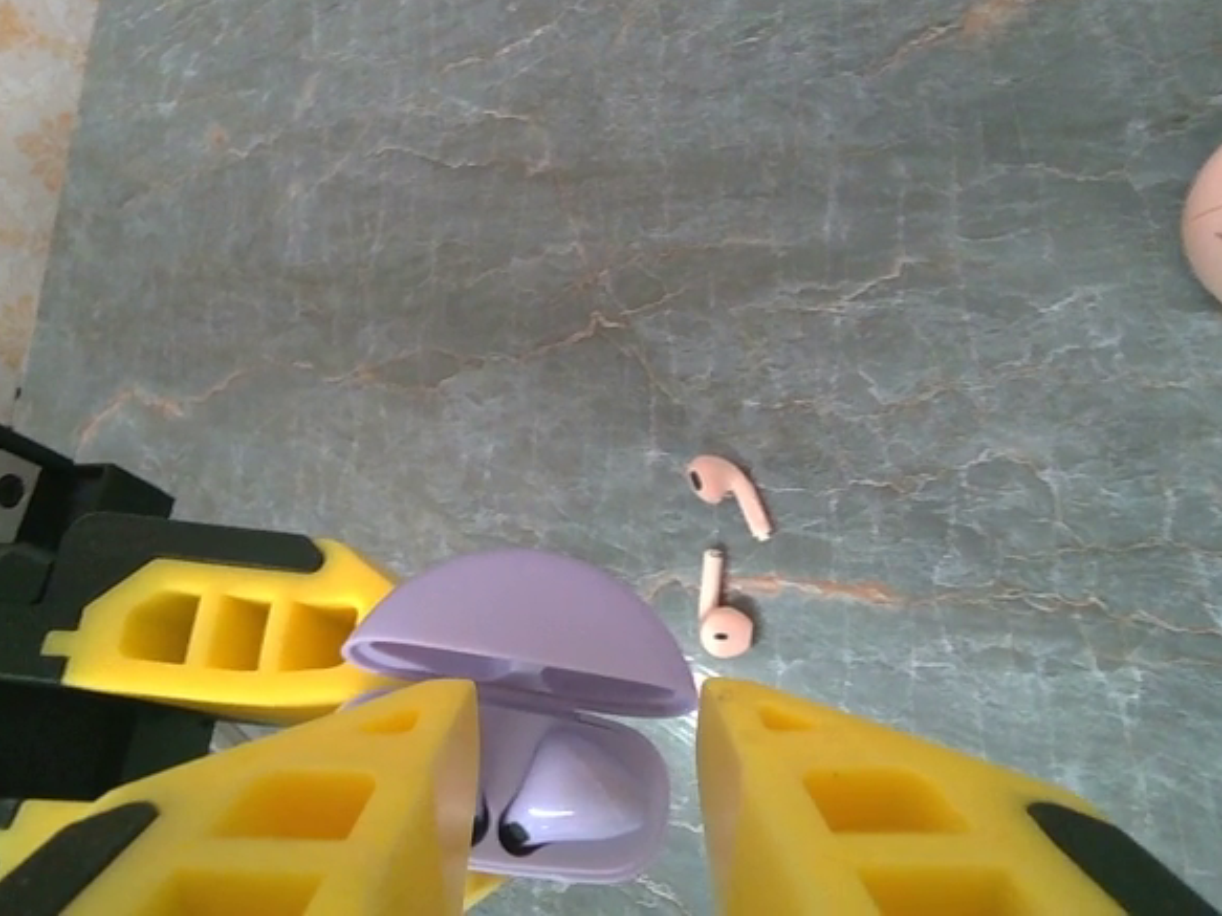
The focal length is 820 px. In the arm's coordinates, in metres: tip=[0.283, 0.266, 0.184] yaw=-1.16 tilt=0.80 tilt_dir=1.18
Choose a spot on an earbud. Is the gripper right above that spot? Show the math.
Earbud: at (573, 787)
Going straight down, the gripper lands at: (660, 685)
Offset right in the picture ~ -0.010 m
Offset up in the picture ~ -0.013 m
Picture right, in the arm's axes = (cos(yaw), sin(yaw)) = (cos(-1.16), sin(-1.16)) = (0.399, -0.917)
Picture up, in the arm's axes = (-sin(yaw), cos(yaw)) = (0.917, 0.399)
Move = offset right * picture right + offset up * picture up = -0.010 * (0.399, -0.917) + (-0.013) * (0.917, 0.399) = (-0.016, 0.004) m
Goal = tip + move = (0.283, 0.266) + (-0.016, 0.004) = (0.267, 0.270) m
Distance to move = sqrt((-0.016)**2 + 0.004**2) = 0.016 m
Lined up (within 0.02 m)? 0.016 < 0.02, so yes
